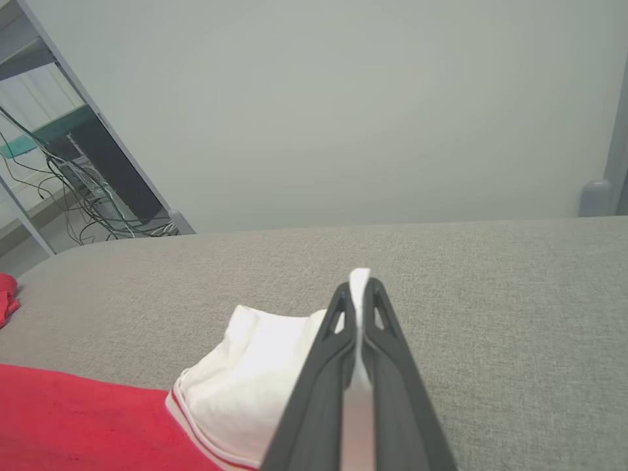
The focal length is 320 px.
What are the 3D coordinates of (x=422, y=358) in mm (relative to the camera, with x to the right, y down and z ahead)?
(65, 74, 181)

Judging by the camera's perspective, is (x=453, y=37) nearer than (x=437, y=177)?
Yes

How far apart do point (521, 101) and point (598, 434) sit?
1.490ft

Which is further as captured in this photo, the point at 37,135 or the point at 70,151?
the point at 70,151

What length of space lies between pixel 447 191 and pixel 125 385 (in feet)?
1.750

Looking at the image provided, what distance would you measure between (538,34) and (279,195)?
0.494 metres

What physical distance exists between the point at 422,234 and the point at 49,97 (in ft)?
6.220

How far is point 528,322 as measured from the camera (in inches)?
6.99

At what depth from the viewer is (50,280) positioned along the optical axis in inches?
18.70

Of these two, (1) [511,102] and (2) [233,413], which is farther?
(1) [511,102]

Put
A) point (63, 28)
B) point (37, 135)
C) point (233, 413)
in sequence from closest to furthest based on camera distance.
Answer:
1. point (233, 413)
2. point (63, 28)
3. point (37, 135)

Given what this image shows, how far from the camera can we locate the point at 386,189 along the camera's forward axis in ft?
1.999

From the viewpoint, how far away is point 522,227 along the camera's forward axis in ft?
0.831

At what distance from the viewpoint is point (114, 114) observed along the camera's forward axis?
2.341 ft

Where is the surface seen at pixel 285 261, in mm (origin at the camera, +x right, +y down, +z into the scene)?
(-27, 26, 319)

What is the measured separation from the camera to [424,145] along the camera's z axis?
0.535 meters

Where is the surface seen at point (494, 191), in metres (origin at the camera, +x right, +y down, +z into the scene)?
(0.312, -0.077, 0.530)

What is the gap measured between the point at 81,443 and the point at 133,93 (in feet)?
2.049

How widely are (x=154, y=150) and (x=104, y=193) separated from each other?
75.1 cm

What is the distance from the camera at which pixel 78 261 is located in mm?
504

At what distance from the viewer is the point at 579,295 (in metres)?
0.181

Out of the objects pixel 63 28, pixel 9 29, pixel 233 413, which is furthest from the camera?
pixel 9 29

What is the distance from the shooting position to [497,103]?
1.482 ft
